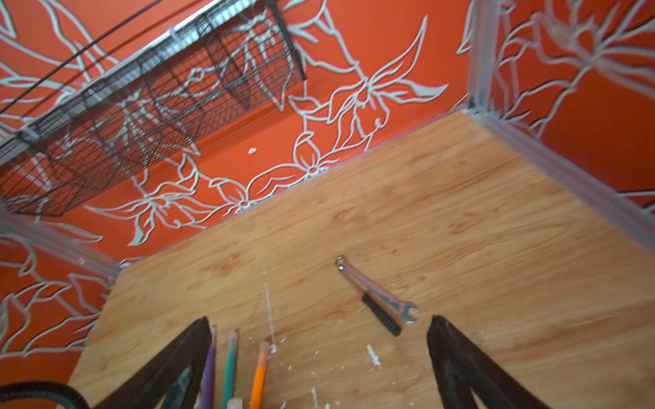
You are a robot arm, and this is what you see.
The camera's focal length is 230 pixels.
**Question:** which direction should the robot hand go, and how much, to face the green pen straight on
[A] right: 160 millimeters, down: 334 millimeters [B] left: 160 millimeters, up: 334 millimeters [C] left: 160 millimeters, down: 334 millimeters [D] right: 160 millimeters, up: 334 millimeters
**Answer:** [C] left: 160 millimeters, down: 334 millimeters

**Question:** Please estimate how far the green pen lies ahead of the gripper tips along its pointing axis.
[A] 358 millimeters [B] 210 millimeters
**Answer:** [B] 210 millimeters

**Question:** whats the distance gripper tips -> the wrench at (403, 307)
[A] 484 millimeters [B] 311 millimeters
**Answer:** [B] 311 millimeters

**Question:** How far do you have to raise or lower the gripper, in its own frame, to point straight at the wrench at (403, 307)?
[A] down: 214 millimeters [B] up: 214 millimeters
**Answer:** [A] down: 214 millimeters

